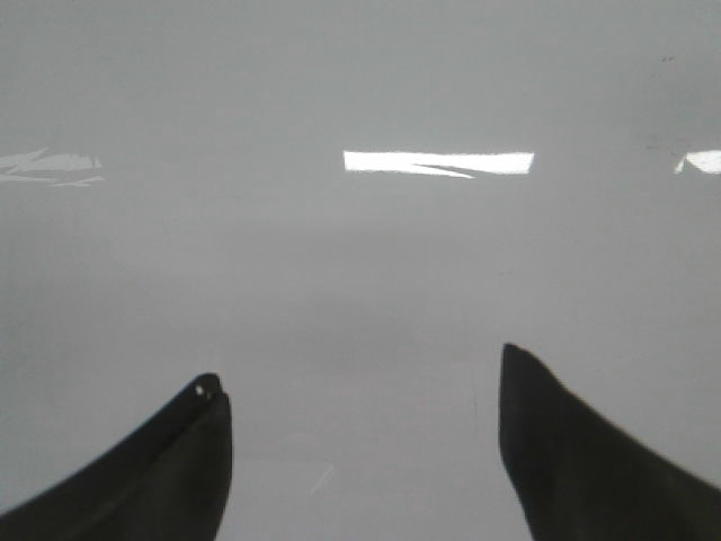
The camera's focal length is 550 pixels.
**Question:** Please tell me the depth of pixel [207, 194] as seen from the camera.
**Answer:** Looks like 0.402 m.

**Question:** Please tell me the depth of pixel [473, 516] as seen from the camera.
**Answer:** Looks like 0.404 m.

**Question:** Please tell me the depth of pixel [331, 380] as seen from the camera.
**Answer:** Looks like 0.405 m.

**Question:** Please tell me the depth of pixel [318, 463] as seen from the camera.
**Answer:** Looks like 0.410 m.

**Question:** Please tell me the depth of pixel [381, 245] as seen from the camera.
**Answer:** Looks like 0.395 m.

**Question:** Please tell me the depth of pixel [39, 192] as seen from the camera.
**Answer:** Looks like 0.410 m.

